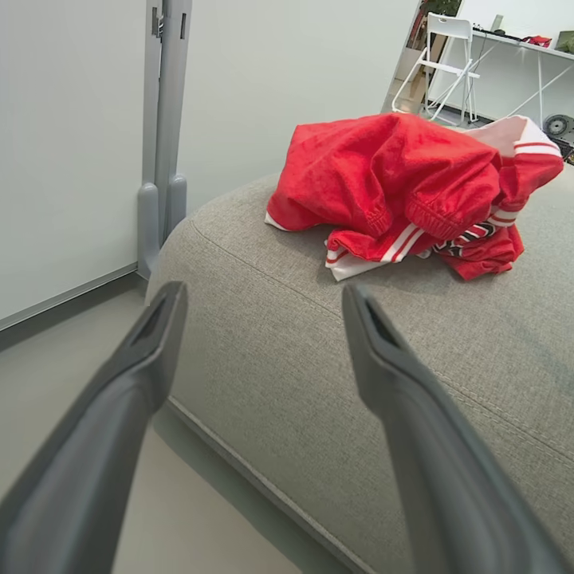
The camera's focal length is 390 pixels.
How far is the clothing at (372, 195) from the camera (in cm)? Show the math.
Actual size ≈ 21.4 cm
Endpoints: (271, 195), (530, 195)
Size in pixels = 530 − 271 = 259 px
Depth = focal length × actual size / size in pixels = 390 × 21.4 / 259 = 32.2 cm
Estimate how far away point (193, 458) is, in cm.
53.5
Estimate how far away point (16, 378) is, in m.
0.572
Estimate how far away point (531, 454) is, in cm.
26.2
